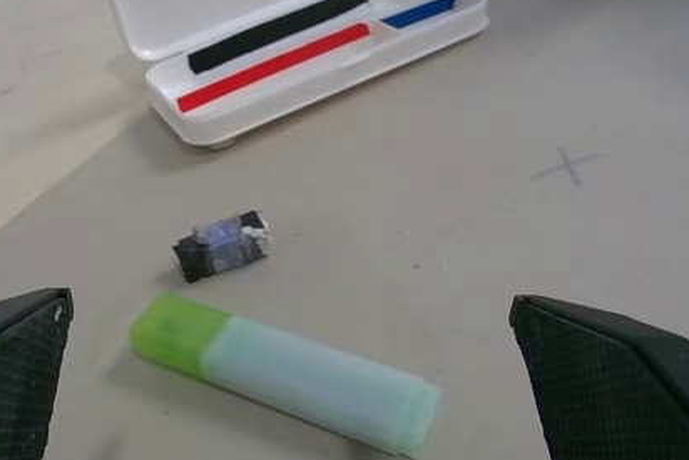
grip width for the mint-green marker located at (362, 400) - 0.023 meters.
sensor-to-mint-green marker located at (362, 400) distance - 0.186 meters.
